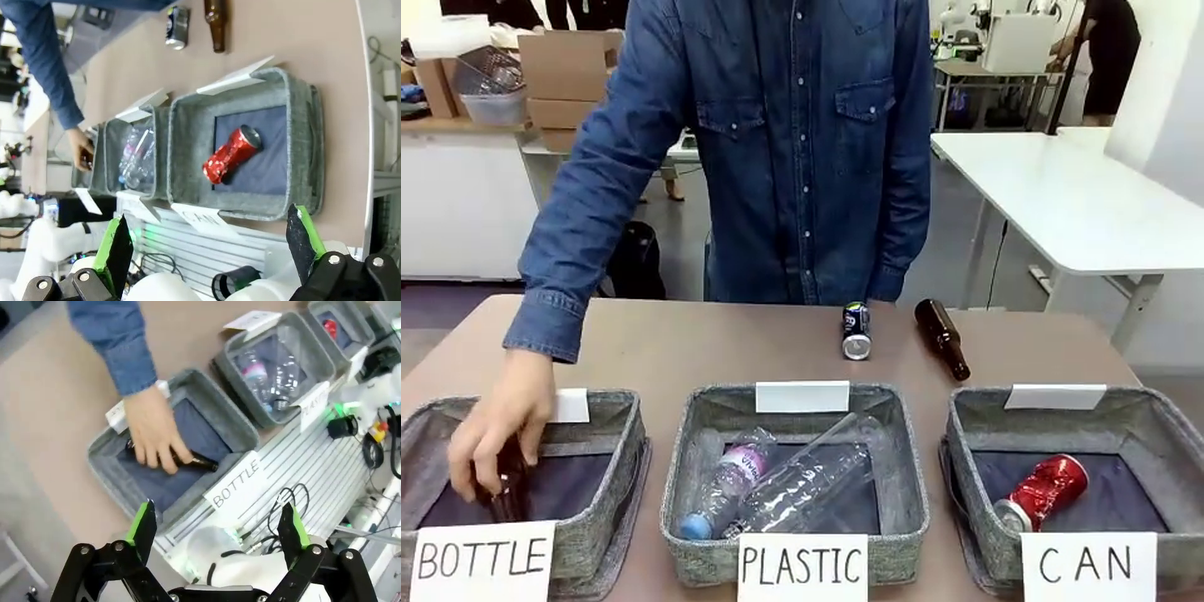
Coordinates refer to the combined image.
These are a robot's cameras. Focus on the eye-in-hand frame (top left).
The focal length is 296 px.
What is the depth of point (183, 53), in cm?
75.6
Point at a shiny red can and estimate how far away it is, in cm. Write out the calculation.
Position in the image: (230, 154)
Endpoints: (205, 175), (257, 131)
Size in pixels = √((257 − 205)² + (175 − 131)²) = 68 px
Real size ≈ 13.2 cm
Distance from the camera = focal length × real size ÷ size in pixels = 296 × 13.2 ÷ 68 = 57.5 cm
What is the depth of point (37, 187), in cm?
201.3
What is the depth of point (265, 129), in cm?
53.8
